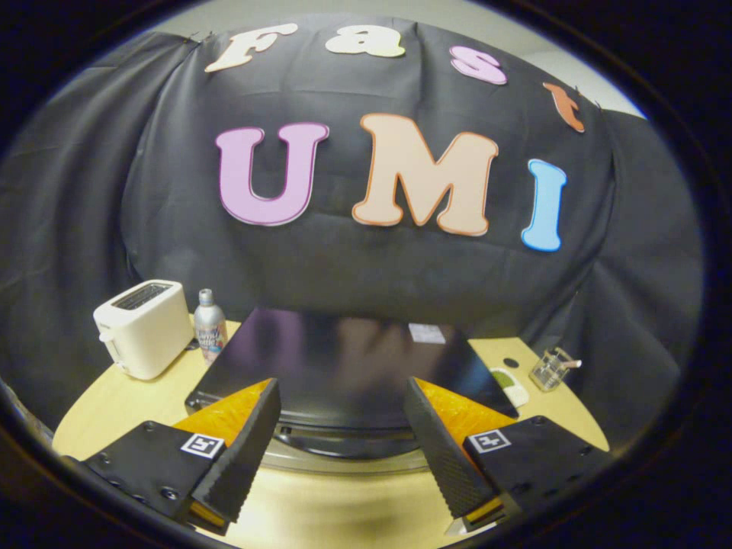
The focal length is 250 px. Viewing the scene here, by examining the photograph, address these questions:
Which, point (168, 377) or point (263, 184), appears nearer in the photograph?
point (168, 377)

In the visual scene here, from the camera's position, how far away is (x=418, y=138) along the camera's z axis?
50.7cm

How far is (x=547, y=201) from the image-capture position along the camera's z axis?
576mm

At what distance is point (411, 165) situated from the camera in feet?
1.741

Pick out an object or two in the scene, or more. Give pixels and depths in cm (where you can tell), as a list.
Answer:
- small clear glass container (550, 370)
- white pop-up toaster (145, 328): 30.2 cm
- small bottle (210, 324): 37.1 cm
- toaster oven (339, 358): 25.9 cm
- yellow counter (110, 407)

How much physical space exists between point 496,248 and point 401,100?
1.673 ft

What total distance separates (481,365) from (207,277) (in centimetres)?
68.5

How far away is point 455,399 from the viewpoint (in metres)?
0.110

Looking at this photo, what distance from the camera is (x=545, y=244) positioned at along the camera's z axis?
622 millimetres

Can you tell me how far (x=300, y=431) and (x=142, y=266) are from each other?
0.781 metres

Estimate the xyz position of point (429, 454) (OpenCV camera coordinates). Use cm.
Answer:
(3.2, 9.4, 8.3)

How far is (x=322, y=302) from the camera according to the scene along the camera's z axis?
2.106 ft

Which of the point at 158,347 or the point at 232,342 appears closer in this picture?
the point at 232,342

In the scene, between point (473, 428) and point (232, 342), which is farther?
point (232, 342)

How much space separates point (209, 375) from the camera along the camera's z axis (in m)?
0.185

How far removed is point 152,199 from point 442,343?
0.828m

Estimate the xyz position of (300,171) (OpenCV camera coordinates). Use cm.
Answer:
(-15.0, -27.9, 52.8)

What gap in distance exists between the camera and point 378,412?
185 millimetres
